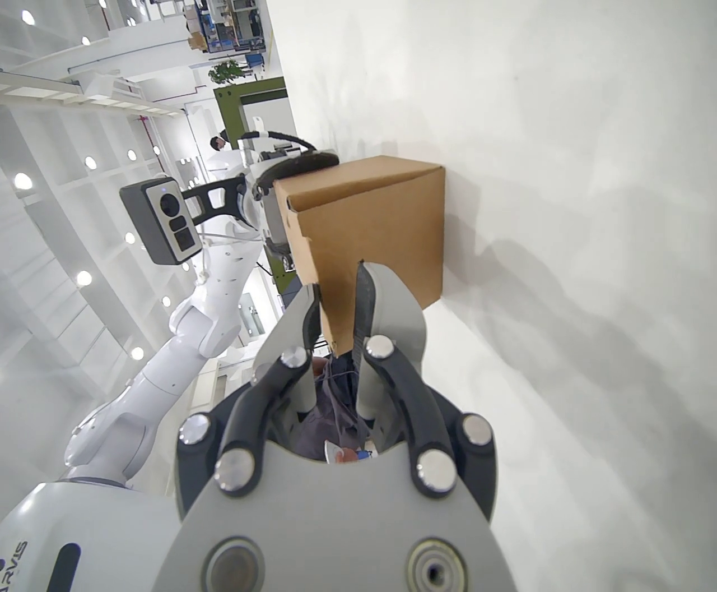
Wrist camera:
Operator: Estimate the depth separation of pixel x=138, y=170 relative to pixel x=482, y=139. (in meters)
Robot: 5.48 m
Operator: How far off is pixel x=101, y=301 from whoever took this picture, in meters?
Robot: 4.11 m
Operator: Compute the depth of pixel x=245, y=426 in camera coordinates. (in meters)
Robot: 0.06 m
